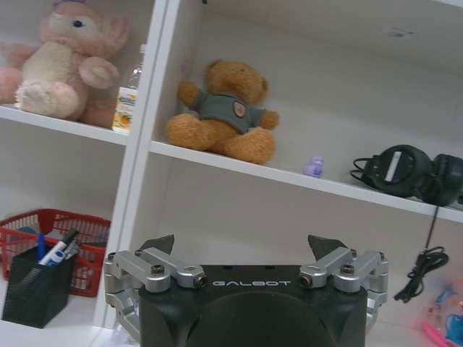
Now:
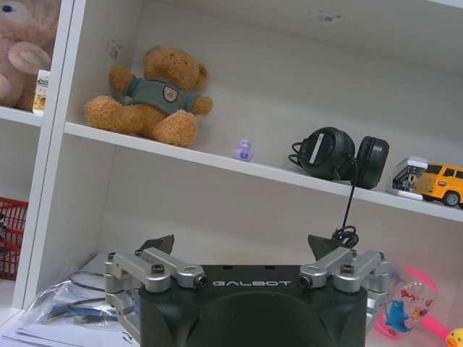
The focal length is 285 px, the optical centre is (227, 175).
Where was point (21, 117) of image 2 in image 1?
[105, 135]
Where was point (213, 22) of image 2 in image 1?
[273, 35]
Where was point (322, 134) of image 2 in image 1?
[398, 152]
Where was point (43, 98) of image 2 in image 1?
[125, 116]
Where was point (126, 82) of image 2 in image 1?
[195, 97]
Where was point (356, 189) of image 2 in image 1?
[438, 208]
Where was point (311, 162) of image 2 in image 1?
[388, 180]
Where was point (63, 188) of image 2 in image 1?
[142, 206]
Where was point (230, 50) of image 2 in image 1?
[289, 64]
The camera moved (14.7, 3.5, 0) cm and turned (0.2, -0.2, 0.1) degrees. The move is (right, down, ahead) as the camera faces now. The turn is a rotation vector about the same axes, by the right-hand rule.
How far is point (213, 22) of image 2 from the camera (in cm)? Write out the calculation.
Match in image 1: (273, 35)
Lens distortion: small
Without the rotation = (273, 35) rotated by (-0.2, 0.2, -0.1) degrees = (274, 36)
Shift in x = 274 - 213 = 61 px
Pixels from centre = 274 - 227 = 47 px
Depth = (focal length × move right - pixels from centre × move ahead) / shift = (285 × 14.7 - 47 × 0) / 61 = (4189.5 - 0) / 61 = 4189.5 / 61 = 68.7 cm
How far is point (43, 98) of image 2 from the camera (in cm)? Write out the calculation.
Match in image 1: (125, 116)
Lens distortion: small
Without the rotation = (125, 116) rotated by (-0.2, 0.2, -0.1) degrees = (126, 117)
Shift in x = 126 - 43 = 83 px
Pixels from centre = 126 - 227 = -101 px
Depth = (focal length × move right - pixels from centre × move ahead) / shift = (285 × 14.7 - (-101) × 0) / 83 = (4189.5 - 0) / 83 = 4189.5 / 83 = 50.5 cm
